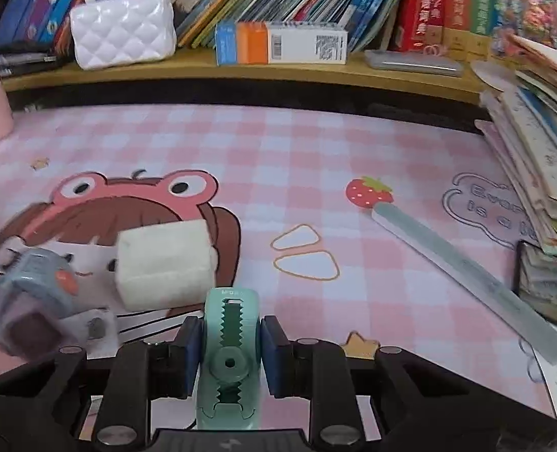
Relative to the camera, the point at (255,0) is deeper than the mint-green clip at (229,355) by 285 mm.
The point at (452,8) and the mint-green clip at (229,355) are 530 mm apart.
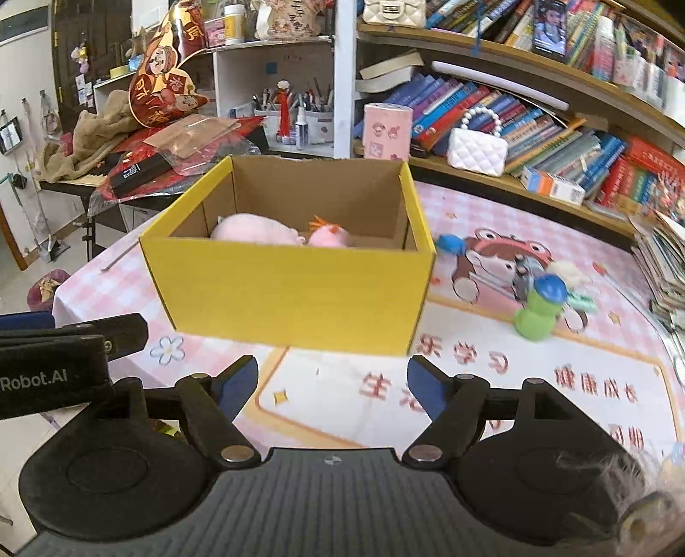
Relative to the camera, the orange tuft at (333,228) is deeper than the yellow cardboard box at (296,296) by 109 mm.
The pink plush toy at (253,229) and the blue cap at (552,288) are 325 mm apart.
